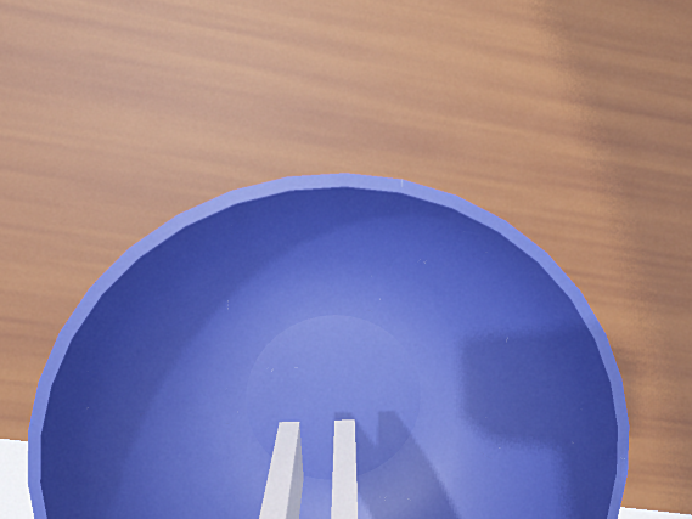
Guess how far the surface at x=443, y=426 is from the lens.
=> about 16.9 cm
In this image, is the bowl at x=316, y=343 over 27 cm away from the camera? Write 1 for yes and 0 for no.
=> 0
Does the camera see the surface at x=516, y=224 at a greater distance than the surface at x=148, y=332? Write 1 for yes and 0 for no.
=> 1
